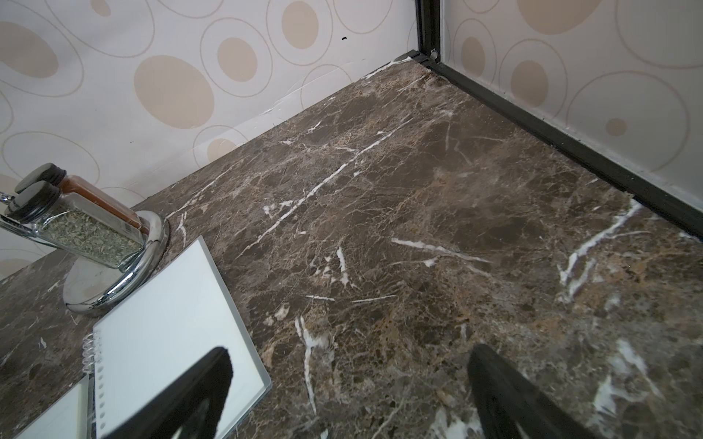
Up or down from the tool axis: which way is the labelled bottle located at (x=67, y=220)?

To aim directly at the labelled bottle located at (x=67, y=220), the end effector must shift, in its own frame, down.

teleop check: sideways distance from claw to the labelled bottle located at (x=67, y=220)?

Roughly 30cm left for the labelled bottle located at (x=67, y=220).

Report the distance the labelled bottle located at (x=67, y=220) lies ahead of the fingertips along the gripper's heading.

Roughly 16cm ahead of the tips.

